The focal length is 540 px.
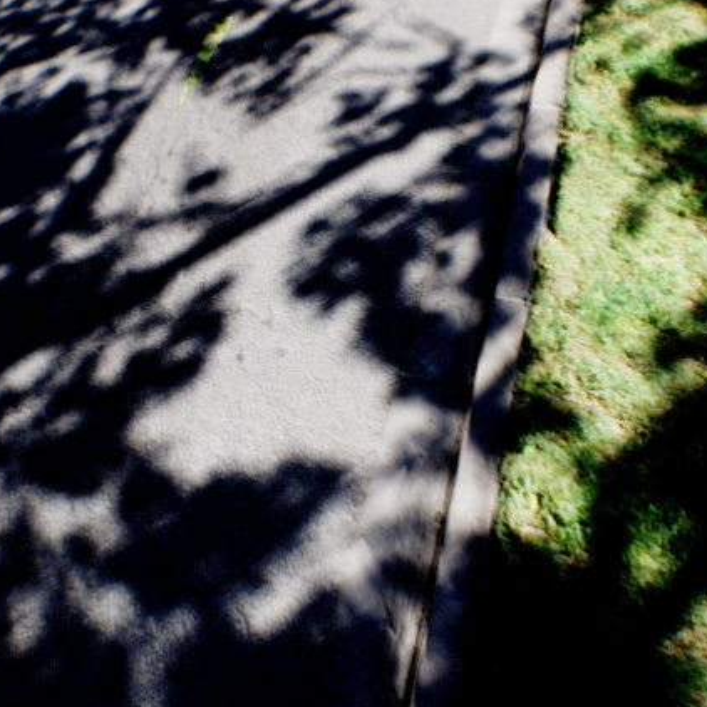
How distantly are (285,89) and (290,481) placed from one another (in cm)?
273

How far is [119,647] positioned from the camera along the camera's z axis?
2.28 m

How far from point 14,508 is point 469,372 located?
2321 millimetres

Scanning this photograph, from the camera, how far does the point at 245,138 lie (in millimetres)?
3486

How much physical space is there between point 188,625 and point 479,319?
1940 millimetres

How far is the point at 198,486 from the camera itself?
8.31 feet

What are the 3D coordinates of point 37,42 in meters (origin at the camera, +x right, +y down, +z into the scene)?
(-2.74, -2.70, 4.21)

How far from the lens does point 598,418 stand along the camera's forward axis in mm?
2418

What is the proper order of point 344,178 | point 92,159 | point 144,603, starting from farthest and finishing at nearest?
point 92,159 > point 344,178 > point 144,603

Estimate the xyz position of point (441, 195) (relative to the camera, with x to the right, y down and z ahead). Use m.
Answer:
(0.51, -0.94, 3.14)

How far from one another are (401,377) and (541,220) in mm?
1121

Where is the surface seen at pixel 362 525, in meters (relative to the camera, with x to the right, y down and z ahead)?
(0.03, 0.74, 2.42)

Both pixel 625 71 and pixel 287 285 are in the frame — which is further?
pixel 625 71

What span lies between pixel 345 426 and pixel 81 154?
9.07 ft

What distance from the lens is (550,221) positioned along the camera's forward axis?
2854mm

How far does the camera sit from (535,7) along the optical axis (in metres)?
3.78

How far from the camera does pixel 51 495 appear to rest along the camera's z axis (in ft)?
8.41

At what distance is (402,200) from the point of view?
124 inches

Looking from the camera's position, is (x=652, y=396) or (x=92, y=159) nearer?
(x=652, y=396)

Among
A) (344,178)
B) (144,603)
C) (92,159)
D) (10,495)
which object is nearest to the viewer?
(144,603)

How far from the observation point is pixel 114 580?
239 centimetres

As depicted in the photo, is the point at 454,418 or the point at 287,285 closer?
the point at 454,418

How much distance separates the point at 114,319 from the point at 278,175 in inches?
53.2
